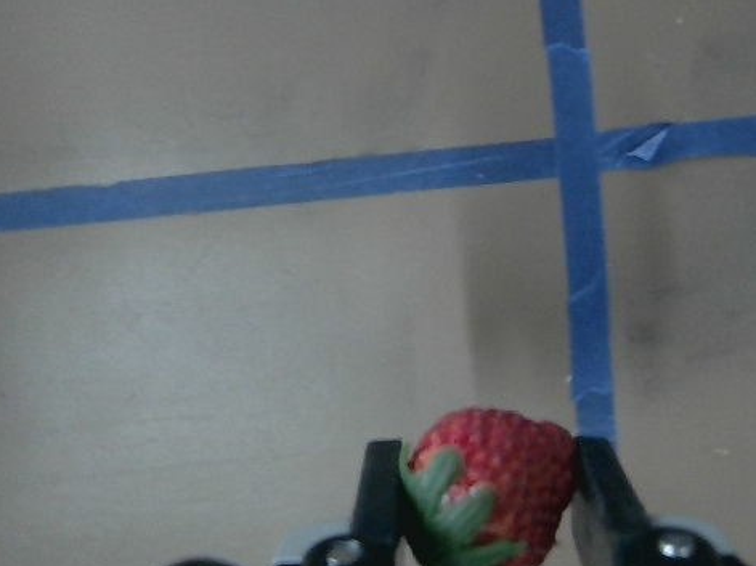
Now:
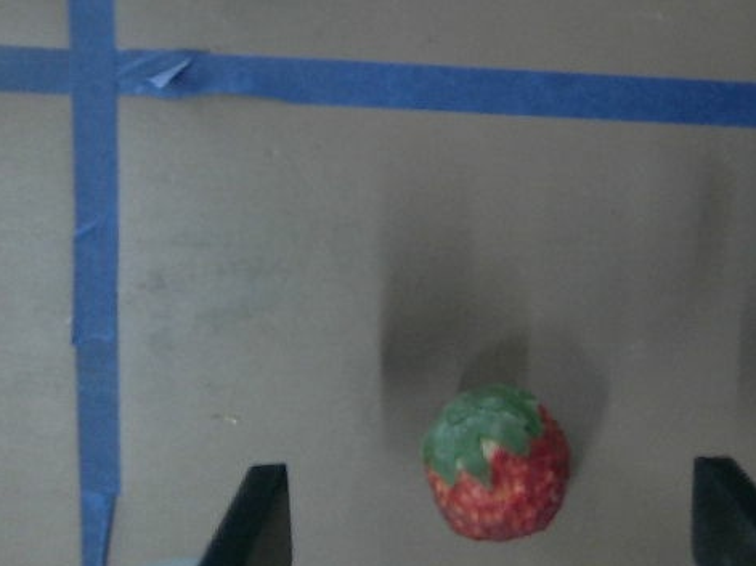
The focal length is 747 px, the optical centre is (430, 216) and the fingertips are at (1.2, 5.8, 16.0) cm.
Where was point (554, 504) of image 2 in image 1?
out of view
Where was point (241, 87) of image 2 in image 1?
[707, 149]
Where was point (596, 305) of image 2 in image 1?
out of view
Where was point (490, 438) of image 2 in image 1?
out of view
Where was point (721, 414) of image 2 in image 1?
out of view
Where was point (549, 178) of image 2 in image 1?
out of view
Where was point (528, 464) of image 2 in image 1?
out of view
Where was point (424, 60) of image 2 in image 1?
out of view
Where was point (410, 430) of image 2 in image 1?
out of view
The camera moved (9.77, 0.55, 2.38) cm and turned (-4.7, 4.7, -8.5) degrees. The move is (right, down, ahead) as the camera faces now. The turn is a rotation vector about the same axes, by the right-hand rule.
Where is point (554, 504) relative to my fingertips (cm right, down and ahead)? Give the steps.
In image 1: out of view, so can't triangulate
Depth by eye ≈ 15.8 cm
Right of the camera = (x - centre x) · depth / focal length = (554 - 430) · 15.8 / 747 = 2.6 cm
Down from the camera = (y - centre y) · depth / focal length = (504 - 216) · 15.8 / 747 = 6.1 cm
From the fingertips = (right, down, depth) - fingertips = (2.6, 6.1, 15.8) - (1.2, 5.8, 16.0) = (1.4, 0.3, -0.2) cm
Between the fingers? yes
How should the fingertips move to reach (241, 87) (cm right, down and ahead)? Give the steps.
In image 1: (707, 149)
Lens distortion: small
With the camera's turn undone = (707, 149) rotated by (4.7, -4.7, 8.5) degrees = (653, 126)
Shift in x = 653 - 241 = 412 px
Pixels from centre = 653 - 430 = 223 px
Depth = (focal length · move right - pixels from centre · move ahead) / shift = (747 · 9.77 - 223 · 2.38) / 412 = (7298.19 - 530.74) / 412 = 6767.45 / 412 = 16.4 cm
Right of the camera = (x - centre x) · depth / focal length = (241 - 430) · 16.4 / 747 = -4.1 cm
Down from the camera = (y - centre y) · depth / focal length = (87 - 216) · 16.4 / 747 = -2.8 cm
From the fingertips = (right, down, depth) - fingertips = (-4.1, -2.8, 16.4) - (1.2, 5.8, 16.0) = (-5.3, -8.6, 0.4) cm
Between the fingers? no
